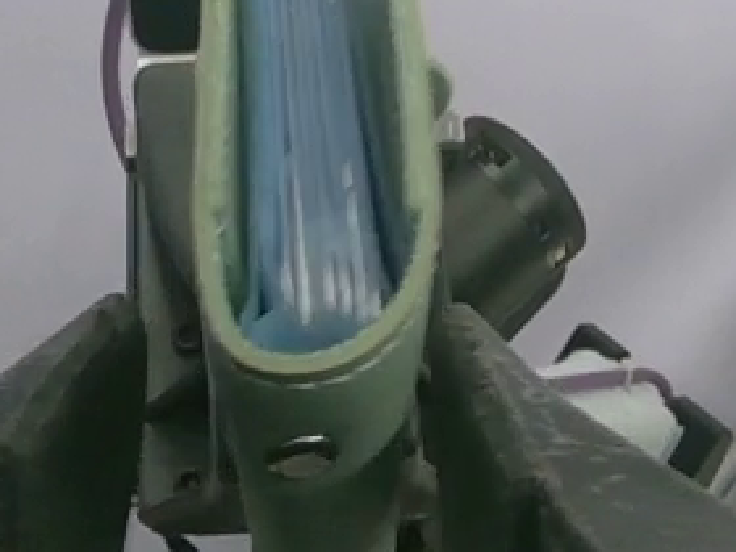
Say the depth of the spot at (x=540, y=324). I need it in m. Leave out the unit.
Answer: 0.809
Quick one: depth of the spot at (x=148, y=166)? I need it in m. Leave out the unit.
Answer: 0.241
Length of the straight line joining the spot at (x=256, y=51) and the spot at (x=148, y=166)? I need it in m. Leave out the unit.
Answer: 0.123
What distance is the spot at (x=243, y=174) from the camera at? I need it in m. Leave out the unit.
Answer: 0.114
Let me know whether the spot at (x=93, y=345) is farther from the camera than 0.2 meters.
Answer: no
